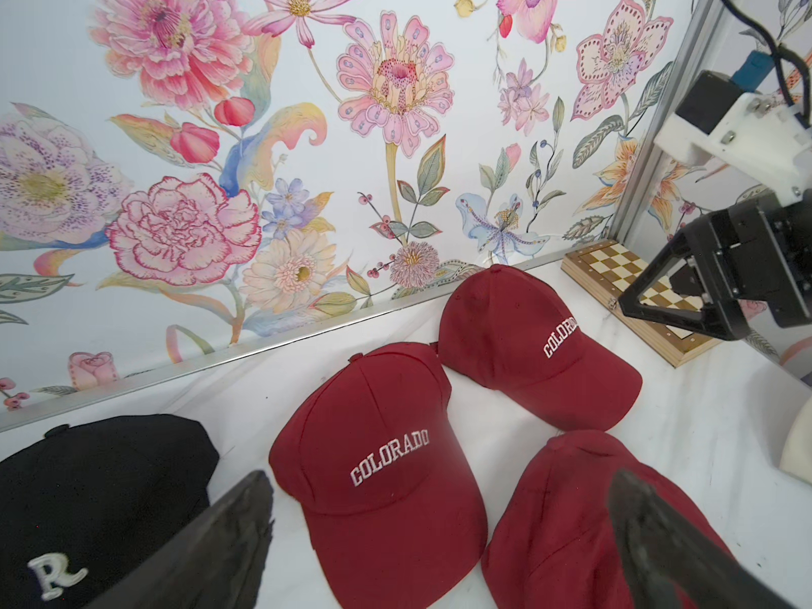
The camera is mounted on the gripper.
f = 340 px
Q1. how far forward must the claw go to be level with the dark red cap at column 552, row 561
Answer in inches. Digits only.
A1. 3

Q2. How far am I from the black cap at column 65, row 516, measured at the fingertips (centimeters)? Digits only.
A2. 34

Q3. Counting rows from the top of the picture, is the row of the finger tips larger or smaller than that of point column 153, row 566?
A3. smaller

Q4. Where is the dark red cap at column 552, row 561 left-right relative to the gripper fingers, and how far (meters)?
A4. right 0.08

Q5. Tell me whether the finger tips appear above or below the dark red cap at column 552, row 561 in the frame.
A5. above

